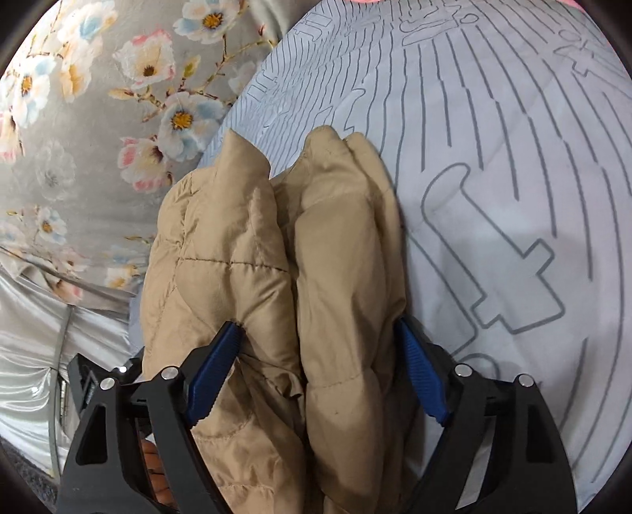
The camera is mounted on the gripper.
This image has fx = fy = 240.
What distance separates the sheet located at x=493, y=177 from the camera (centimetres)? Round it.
~10 cm
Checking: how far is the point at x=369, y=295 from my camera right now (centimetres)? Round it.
~10 cm
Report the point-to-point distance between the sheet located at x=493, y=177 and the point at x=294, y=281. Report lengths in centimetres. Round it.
~12 cm
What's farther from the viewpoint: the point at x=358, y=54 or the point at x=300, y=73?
the point at x=300, y=73
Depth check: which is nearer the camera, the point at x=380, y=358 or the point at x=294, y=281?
the point at x=380, y=358
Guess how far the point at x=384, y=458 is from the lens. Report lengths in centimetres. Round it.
~8 cm
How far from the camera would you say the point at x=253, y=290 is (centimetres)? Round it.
~11 cm
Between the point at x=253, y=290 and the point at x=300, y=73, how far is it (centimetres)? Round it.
~47 cm
